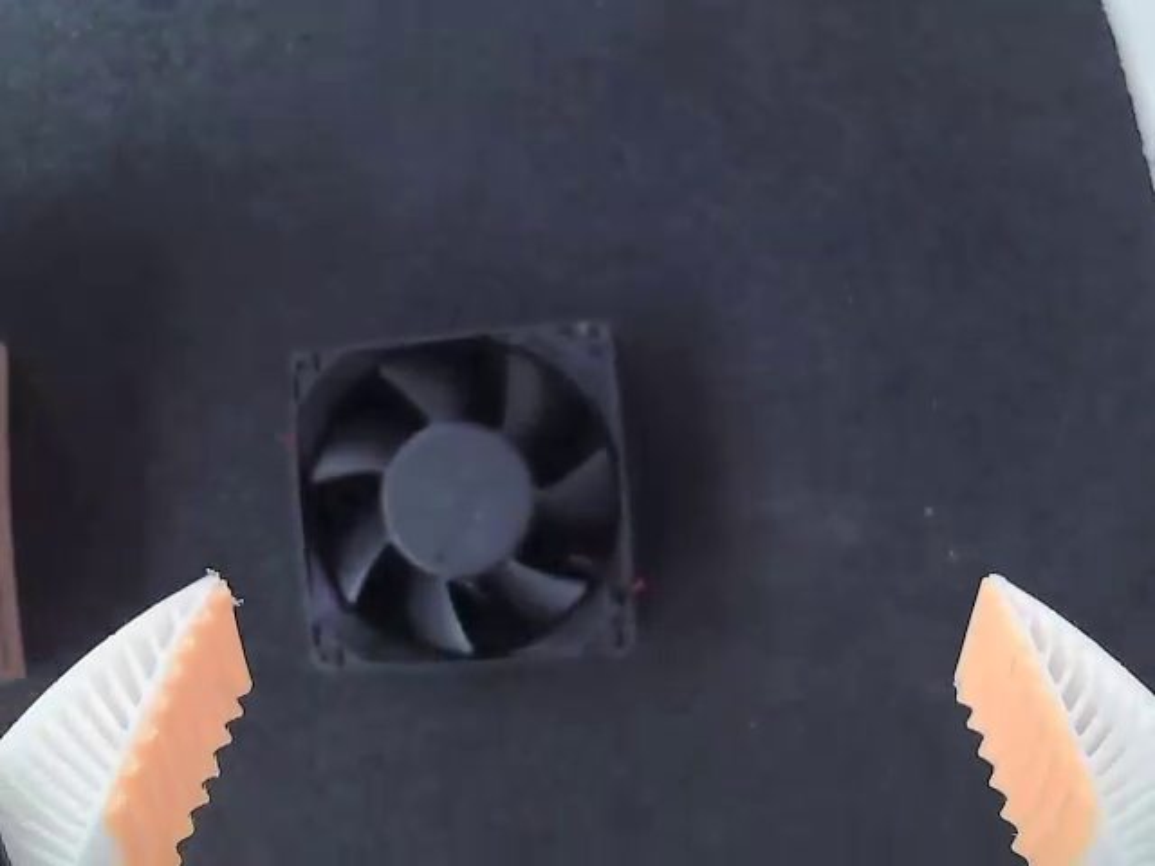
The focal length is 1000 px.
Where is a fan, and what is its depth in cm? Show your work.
Pixel: (462, 495)
Endpoints: (450, 341), (473, 656)
Size in pixels = √((473 - 450)² + (656 - 341)²) = 316 px
True size ≈ 8.7 cm
Distance = focal length × true size / size in pixels = 1000 × 8.7 / 316 = 27.5 cm
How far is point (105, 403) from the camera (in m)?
0.308
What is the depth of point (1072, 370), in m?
0.295
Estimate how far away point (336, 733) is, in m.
0.303
